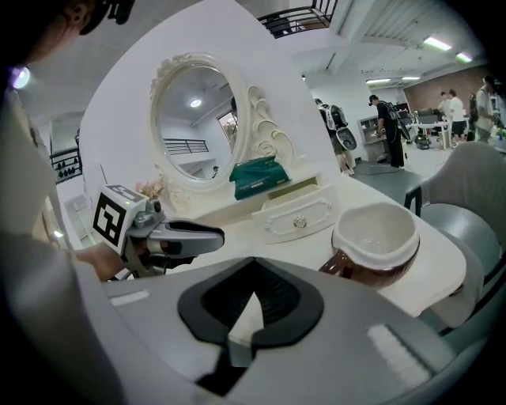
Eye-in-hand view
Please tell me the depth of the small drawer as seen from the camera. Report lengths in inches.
7.7 inches

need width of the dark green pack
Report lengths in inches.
3.2 inches

